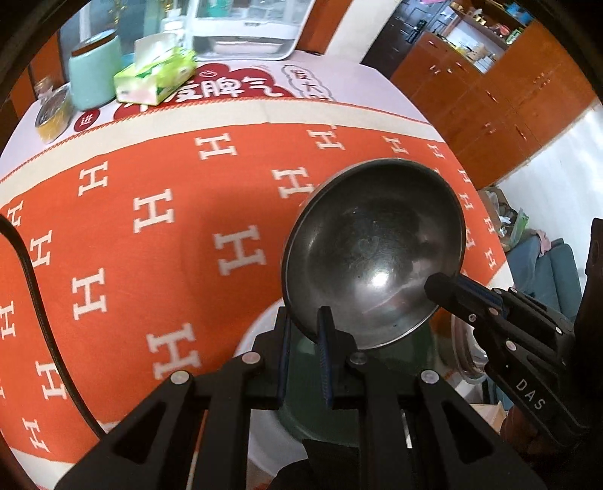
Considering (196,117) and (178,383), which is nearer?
(178,383)

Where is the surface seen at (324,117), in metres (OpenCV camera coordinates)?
(0.044, -0.246, 0.361)

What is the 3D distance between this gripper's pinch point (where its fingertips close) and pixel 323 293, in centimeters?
1.9

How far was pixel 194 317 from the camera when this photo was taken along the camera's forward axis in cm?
19.2

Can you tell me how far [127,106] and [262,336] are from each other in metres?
0.419

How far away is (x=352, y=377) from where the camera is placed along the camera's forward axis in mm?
71

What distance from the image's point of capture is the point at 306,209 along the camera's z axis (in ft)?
0.352

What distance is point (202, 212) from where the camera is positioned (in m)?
0.230

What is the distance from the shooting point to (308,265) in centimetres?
12.6

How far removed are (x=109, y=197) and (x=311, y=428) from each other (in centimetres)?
32.9

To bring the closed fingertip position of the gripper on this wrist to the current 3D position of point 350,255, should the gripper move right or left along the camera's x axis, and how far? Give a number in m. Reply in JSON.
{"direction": "right", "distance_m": 0.030}

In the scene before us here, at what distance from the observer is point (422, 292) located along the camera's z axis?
0.135 m

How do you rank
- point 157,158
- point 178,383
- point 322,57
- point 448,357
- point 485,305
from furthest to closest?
point 322,57 → point 448,357 → point 157,158 → point 485,305 → point 178,383

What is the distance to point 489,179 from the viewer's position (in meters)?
1.259

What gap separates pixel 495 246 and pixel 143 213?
700 millimetres

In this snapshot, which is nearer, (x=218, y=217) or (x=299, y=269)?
(x=299, y=269)

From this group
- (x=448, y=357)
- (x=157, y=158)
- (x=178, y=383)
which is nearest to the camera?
(x=178, y=383)

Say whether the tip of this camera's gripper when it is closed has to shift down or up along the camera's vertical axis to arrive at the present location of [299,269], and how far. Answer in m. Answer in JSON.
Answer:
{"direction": "up", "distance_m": 0.027}

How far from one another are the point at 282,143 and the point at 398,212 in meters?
0.236

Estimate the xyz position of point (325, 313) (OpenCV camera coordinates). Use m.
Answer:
(0.012, 0.028, 0.111)

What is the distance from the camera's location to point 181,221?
218 millimetres

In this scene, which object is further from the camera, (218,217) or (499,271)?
(499,271)

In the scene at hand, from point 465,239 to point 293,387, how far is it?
18.4 centimetres

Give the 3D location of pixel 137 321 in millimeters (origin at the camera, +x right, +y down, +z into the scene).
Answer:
(-151, 61, 171)

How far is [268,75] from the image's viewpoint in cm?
37.3

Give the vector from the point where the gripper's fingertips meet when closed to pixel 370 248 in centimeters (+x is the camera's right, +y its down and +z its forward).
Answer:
(4.3, -3.9, 0.6)

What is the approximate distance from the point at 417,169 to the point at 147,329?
0.238 metres
